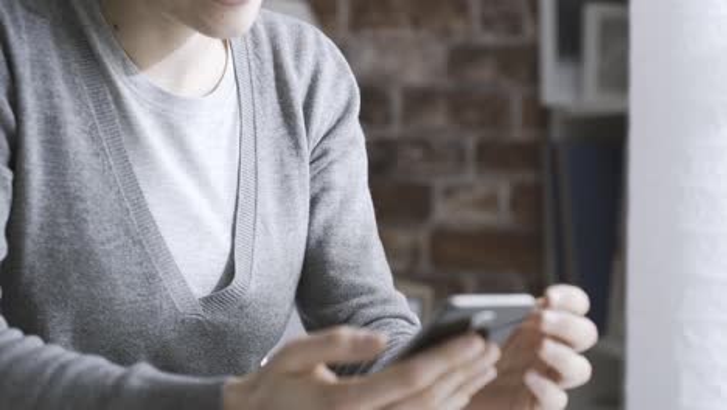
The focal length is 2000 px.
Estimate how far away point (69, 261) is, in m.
1.833
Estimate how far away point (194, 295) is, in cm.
189.1
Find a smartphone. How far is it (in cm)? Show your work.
Pixel: (473, 319)
Endpoints: (400, 356), (535, 302)
Apparent size = √((535 − 400)² + (356 − 302)²) = 145 px
Physical size ≈ 11.5 cm
Distance = focal length × physical size ÷ apparent size = 2000 × 11.5 ÷ 145 = 158.6 cm
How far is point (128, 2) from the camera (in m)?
1.892
